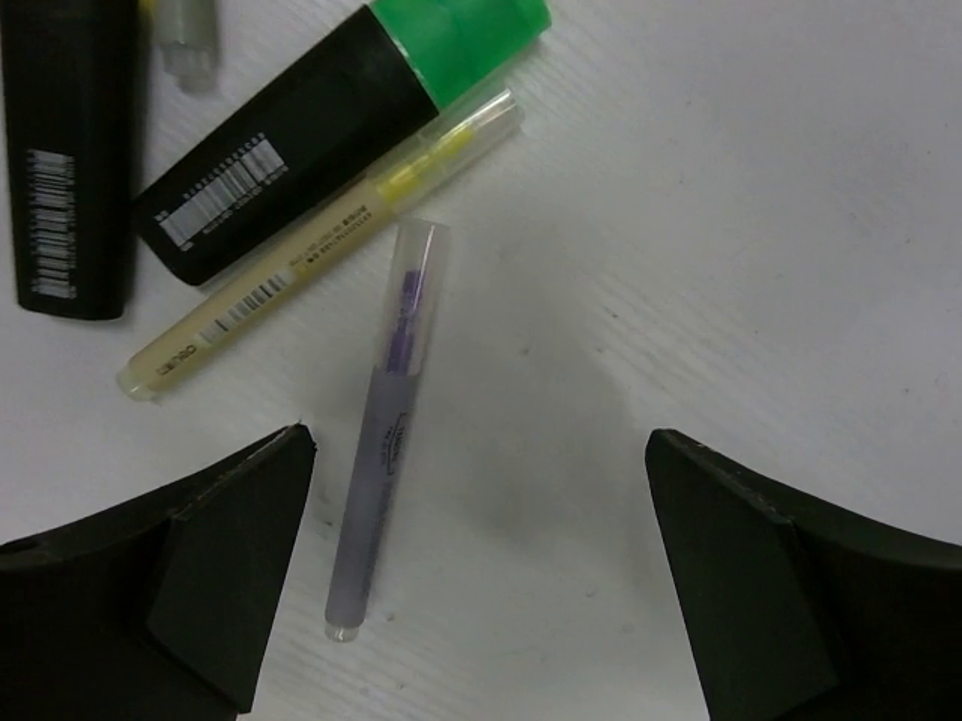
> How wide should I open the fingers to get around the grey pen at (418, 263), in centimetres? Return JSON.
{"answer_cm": 1.2}
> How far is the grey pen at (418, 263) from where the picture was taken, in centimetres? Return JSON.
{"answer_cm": 15.0}
